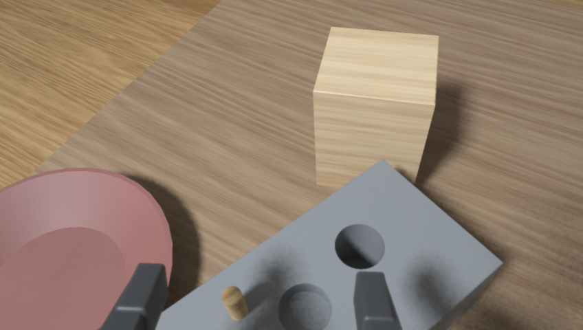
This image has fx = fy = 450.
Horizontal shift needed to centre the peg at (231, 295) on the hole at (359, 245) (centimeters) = 6.5
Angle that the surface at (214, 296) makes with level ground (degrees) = 0
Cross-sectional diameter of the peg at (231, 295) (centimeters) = 0.9
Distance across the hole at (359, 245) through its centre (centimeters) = 2.5
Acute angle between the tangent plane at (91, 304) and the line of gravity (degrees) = 90
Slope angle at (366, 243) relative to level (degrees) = 90
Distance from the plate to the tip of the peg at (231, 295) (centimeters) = 1.9
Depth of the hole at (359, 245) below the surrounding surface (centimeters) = 4.1
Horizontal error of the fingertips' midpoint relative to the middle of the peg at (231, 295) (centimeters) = 2.2
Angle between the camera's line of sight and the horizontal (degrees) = 53
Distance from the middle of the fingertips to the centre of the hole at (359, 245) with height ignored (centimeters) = 5.8
